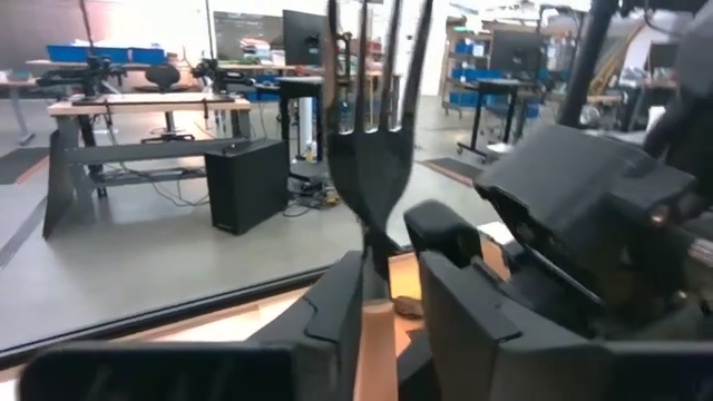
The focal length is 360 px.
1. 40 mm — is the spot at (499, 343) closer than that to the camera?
nope
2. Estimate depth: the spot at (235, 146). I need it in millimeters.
about 2601 mm
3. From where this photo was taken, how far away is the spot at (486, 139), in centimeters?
about 514.5 cm
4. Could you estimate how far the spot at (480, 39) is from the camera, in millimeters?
about 4697 mm
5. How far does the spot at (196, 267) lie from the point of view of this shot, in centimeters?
about 217.9 cm
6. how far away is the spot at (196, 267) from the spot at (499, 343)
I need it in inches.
about 93.6 in
